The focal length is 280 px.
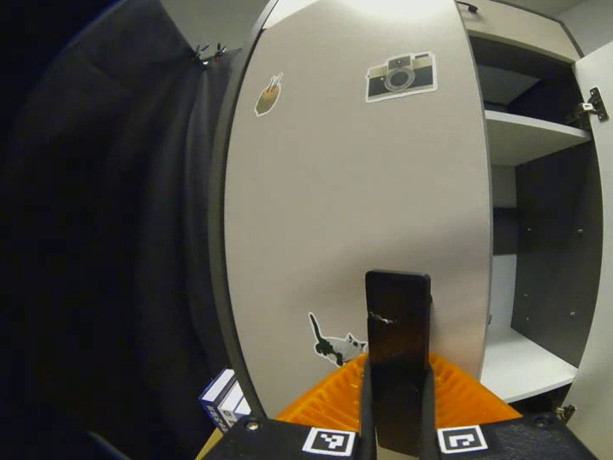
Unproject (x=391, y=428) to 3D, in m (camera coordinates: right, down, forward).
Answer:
(0.033, 0.116, 0.101)

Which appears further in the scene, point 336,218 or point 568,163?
point 568,163

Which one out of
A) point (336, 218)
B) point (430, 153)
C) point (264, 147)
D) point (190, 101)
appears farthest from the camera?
point (190, 101)

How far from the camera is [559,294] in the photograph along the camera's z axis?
30.6 cm

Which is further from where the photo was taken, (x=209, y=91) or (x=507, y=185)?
(x=209, y=91)

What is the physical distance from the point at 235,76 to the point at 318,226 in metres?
0.245

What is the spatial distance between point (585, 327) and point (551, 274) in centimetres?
14.5

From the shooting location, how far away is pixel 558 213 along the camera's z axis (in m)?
0.314

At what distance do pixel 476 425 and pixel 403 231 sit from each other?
11.3cm

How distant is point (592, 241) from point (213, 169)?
503 millimetres

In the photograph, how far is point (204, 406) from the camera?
1.307 feet

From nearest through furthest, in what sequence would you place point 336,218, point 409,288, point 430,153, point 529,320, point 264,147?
point 409,288 < point 430,153 < point 336,218 < point 264,147 < point 529,320

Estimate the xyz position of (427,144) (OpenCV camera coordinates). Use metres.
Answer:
(0.063, -0.054, 0.130)

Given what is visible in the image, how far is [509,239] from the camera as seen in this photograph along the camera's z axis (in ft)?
1.564

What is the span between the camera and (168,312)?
66.6 centimetres

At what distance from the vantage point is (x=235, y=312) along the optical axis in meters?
0.267

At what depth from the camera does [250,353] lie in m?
0.257

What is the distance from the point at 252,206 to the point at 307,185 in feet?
0.220

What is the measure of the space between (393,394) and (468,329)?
5.5 cm

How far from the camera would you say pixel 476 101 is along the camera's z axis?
113mm

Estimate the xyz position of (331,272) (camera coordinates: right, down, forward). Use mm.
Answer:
(16, 32, 178)

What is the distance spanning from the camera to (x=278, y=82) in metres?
0.225
